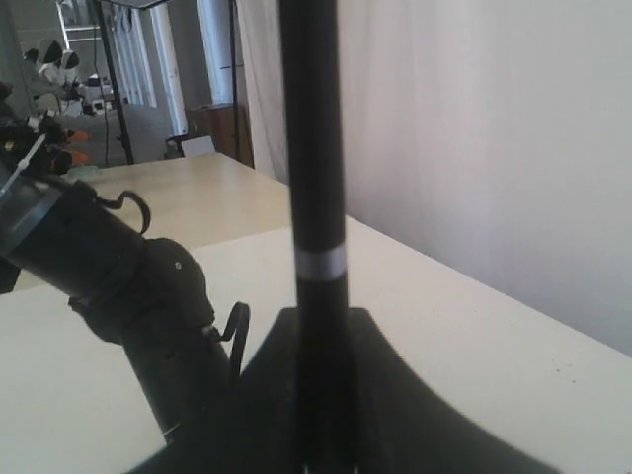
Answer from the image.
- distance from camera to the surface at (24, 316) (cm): 75.5
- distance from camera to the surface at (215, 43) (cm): 265.3
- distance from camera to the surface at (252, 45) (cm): 152.2
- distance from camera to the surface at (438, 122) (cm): 84.1
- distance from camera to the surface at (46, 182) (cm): 29.8
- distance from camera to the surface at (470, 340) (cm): 60.1
